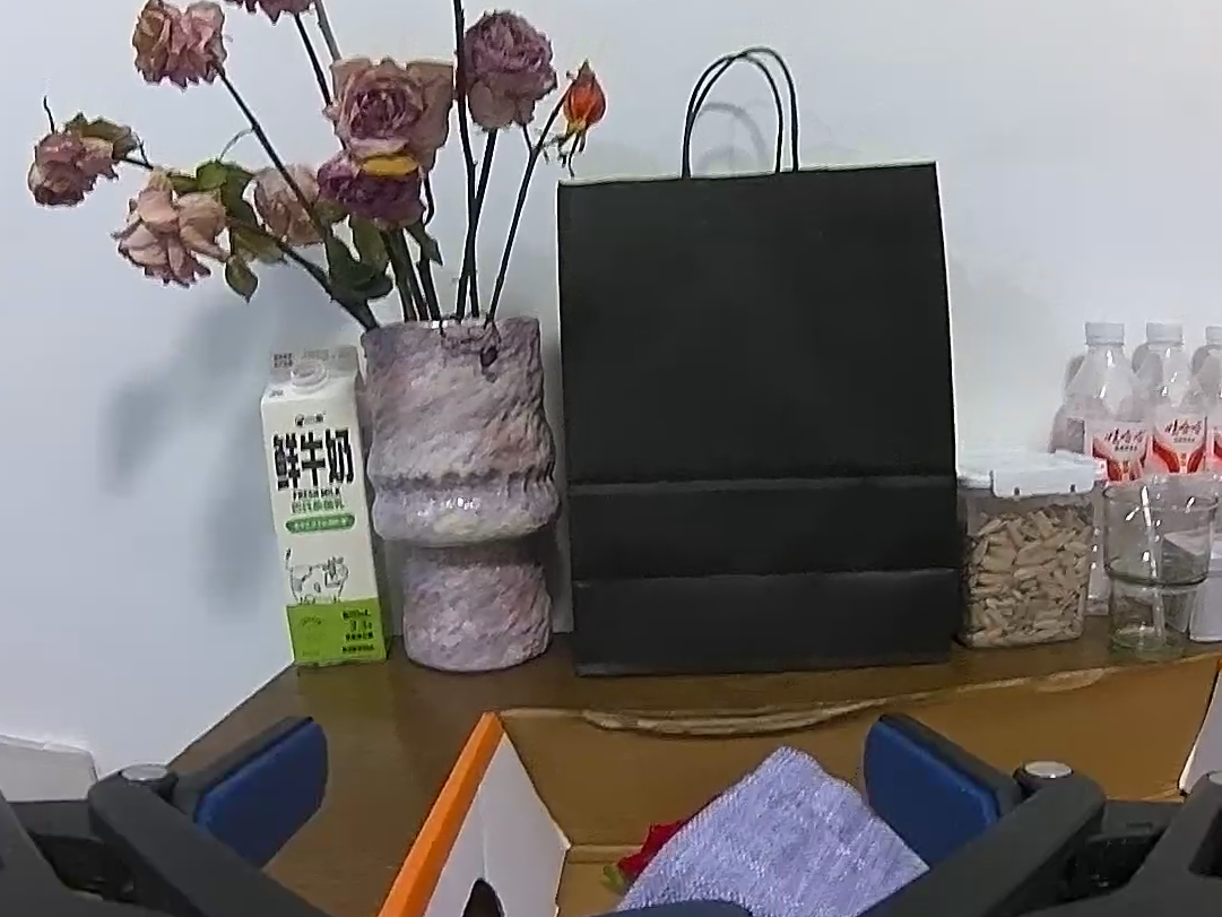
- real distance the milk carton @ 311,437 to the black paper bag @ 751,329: 319 mm
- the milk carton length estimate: 234 mm
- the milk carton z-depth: 589 mm
